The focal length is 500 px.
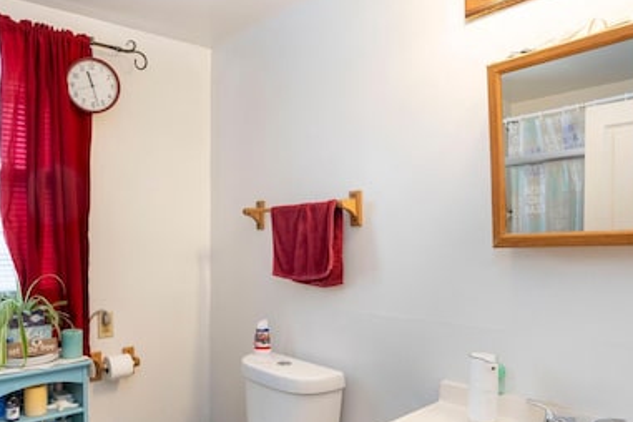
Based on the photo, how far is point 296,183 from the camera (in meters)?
2.13

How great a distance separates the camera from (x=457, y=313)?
1590 millimetres

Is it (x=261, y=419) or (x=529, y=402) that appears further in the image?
(x=261, y=419)

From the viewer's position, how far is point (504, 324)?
1.49m

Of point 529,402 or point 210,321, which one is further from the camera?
point 210,321

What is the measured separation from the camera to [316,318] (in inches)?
78.8

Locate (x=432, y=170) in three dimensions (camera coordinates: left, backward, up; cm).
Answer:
(-37, -168, 13)

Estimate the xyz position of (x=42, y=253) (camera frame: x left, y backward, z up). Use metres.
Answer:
(1.09, -1.89, -0.17)

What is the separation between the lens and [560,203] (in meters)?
1.36

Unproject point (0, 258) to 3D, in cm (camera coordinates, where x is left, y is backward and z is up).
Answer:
(125, -189, -19)

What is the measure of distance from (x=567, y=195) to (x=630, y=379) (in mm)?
478

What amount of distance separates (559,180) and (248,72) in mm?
1515

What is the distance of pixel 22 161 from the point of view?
1894 millimetres

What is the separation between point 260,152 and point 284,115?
22cm

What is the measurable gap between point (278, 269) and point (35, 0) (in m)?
1.50

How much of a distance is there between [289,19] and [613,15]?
1258 millimetres

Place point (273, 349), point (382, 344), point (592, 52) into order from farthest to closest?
point (273, 349), point (382, 344), point (592, 52)

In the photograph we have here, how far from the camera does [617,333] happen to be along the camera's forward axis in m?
1.30

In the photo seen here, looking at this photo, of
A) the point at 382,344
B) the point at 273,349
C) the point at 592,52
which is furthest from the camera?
the point at 273,349

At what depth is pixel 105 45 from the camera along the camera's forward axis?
219 centimetres

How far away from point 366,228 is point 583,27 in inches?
34.5

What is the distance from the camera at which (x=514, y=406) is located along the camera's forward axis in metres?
1.43

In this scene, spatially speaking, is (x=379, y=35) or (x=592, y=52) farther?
(x=379, y=35)
